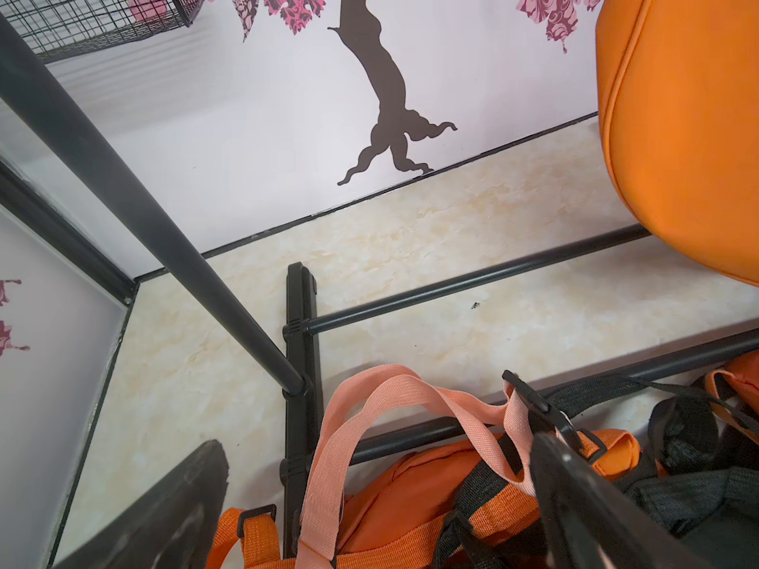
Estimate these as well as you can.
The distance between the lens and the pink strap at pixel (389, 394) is 12 inches.
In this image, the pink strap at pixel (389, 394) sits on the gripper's right.
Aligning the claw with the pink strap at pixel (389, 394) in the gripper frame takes 1 inch right and 6 inches down.
